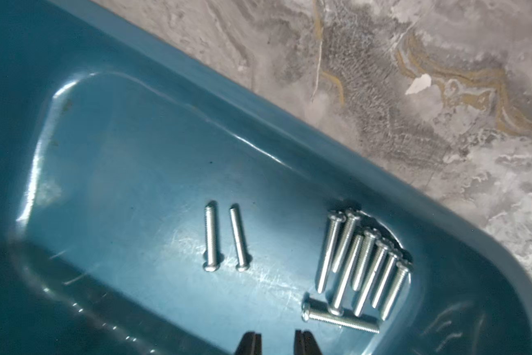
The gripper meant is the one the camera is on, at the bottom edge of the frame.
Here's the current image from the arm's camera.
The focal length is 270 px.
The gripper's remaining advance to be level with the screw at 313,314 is 0.048 m.
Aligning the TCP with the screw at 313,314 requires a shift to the right.
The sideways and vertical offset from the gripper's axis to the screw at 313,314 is 0.017 m to the right and 0.041 m down.
